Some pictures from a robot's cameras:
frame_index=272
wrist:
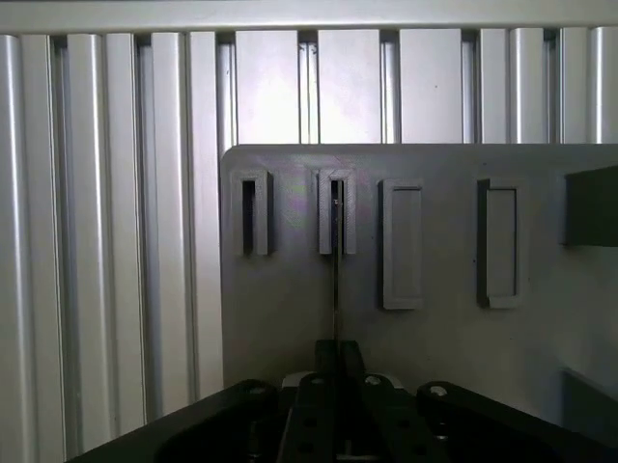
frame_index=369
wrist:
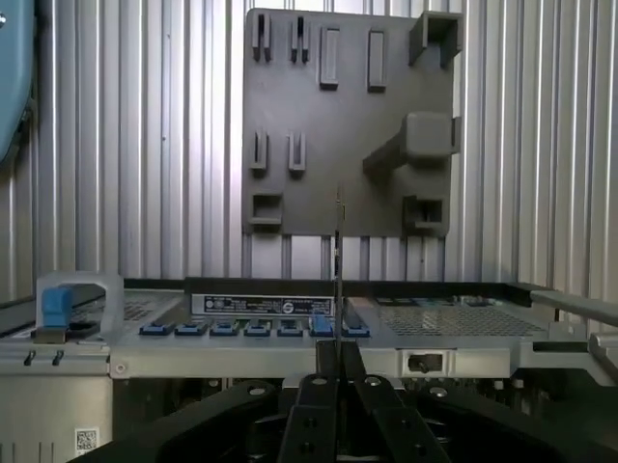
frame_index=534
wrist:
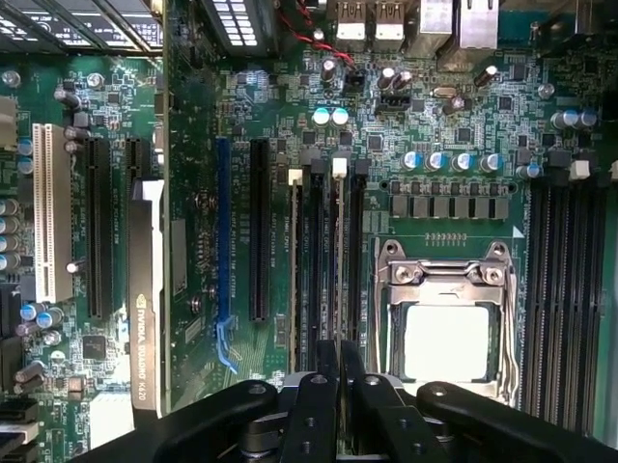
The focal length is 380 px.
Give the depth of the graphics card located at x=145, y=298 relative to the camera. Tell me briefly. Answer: About 13 cm from the camera.
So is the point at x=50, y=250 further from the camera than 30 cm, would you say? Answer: No.
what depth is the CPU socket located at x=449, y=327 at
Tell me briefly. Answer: Close to 19 cm.
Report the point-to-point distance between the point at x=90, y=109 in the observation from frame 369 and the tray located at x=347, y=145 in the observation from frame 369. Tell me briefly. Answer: Somewhere around 25 cm.
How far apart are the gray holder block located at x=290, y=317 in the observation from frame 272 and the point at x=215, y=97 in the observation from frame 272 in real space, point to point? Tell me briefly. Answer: ~11 cm
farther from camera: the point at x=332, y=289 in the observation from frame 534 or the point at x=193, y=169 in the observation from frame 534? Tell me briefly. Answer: the point at x=332, y=289 in the observation from frame 534
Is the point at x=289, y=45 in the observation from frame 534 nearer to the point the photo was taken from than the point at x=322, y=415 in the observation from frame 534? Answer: No.
